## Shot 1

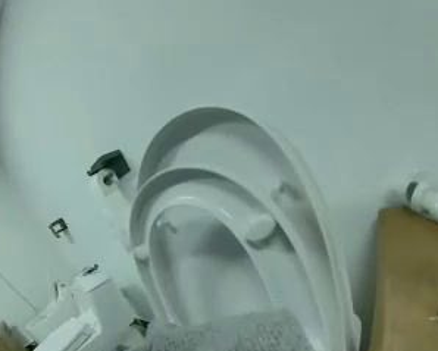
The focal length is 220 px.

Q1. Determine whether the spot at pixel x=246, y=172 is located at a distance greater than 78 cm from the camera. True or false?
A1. False

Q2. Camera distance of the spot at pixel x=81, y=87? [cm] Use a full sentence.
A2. The spot at pixel x=81, y=87 appears at a camera distance of 85.1 cm.

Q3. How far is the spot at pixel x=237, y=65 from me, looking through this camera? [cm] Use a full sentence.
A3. The distance from the camera to the spot at pixel x=237, y=65 is 55.3 cm.

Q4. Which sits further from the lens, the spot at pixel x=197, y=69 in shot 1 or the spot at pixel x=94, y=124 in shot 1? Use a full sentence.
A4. Checking the spot at pixel x=94, y=124 in shot 1 against the spot at pixel x=197, y=69 in shot 1, the farther from the camera turns out to be the spot at pixel x=94, y=124 in shot 1.

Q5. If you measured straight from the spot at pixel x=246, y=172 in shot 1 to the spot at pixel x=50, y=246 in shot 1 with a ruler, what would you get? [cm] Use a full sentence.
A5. From the spot at pixel x=246, y=172 in shot 1 to the spot at pixel x=50, y=246 in shot 1 it is 283.4 cm.

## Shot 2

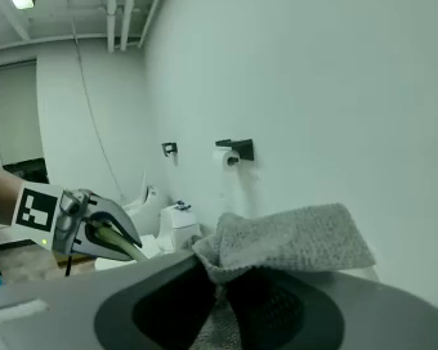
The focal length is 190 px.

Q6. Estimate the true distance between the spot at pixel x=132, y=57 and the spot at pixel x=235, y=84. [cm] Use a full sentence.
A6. Between the spot at pixel x=132, y=57 and the spot at pixel x=235, y=84, the distance is 248.8 cm.

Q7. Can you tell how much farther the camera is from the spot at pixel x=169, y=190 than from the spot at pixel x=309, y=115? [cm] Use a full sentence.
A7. How much farther the spot at pixel x=169, y=190 is than the spot at pixel x=309, y=115 from the camera: 191.7 cm.

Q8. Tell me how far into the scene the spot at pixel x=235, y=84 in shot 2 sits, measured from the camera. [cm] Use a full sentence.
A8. Along the camera's viewing axis, the spot at pixel x=235, y=84 in shot 2 is 83.1 cm out.

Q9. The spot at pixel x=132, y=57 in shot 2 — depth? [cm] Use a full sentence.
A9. The camera sees the spot at pixel x=132, y=57 in shot 2 at a depth of 244.7 cm.

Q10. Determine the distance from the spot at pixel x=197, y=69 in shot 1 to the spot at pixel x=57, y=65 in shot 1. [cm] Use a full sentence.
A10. Between the spot at pixel x=197, y=69 in shot 1 and the spot at pixel x=57, y=65 in shot 1, the distance is 75.4 cm.

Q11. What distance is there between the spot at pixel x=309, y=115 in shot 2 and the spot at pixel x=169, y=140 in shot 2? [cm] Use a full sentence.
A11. distance from the spot at pixel x=309, y=115 in shot 2 to the spot at pixel x=169, y=140 in shot 2 is roughly 166.3 cm

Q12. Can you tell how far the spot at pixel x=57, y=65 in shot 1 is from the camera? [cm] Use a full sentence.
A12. The spot at pixel x=57, y=65 in shot 1 appears at a camera distance of 87.7 cm.

